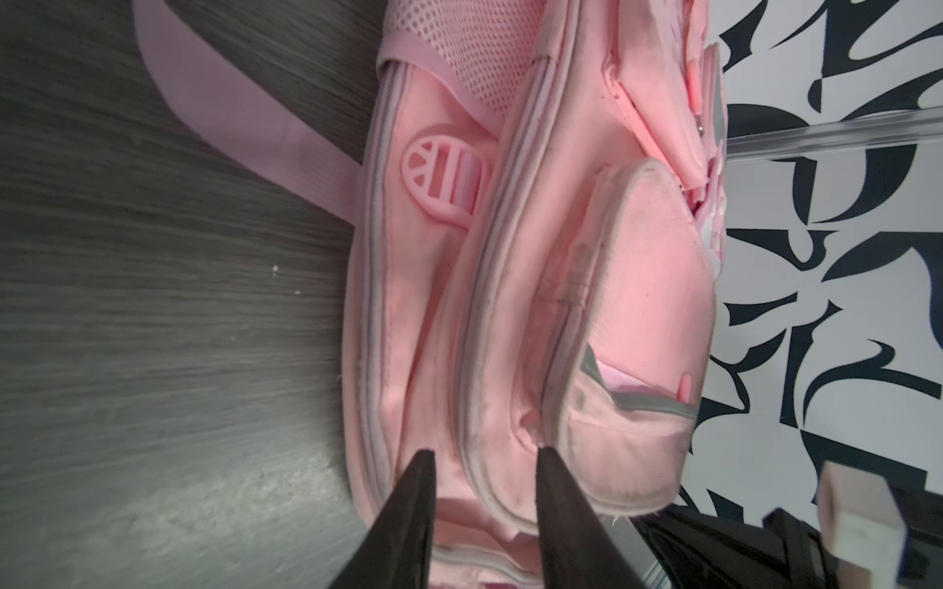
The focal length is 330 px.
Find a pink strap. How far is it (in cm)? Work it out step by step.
Position in the image: (245, 102)
Opposite edges: (212, 147), (262, 88)
Span in pixels = √((262 − 212)² + (147 − 88)²) = 77 px
True span ≈ 2.8 cm
Distance = focal length × true span ÷ span in pixels = 330 × 2.8 ÷ 77 = 12.0 cm
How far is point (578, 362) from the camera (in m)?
0.118
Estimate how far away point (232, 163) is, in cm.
12.4
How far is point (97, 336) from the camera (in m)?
0.106
